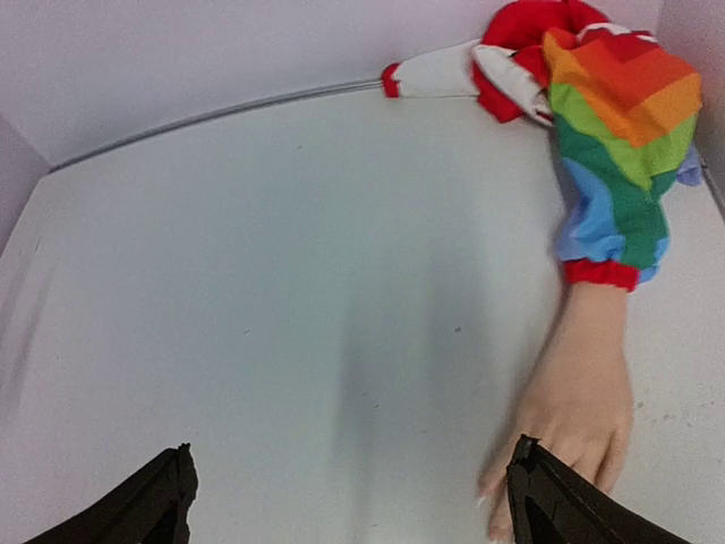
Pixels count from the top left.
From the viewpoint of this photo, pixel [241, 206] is 417 mm away.
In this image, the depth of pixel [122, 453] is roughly 303 mm.
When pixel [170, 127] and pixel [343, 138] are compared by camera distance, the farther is pixel [170, 127].
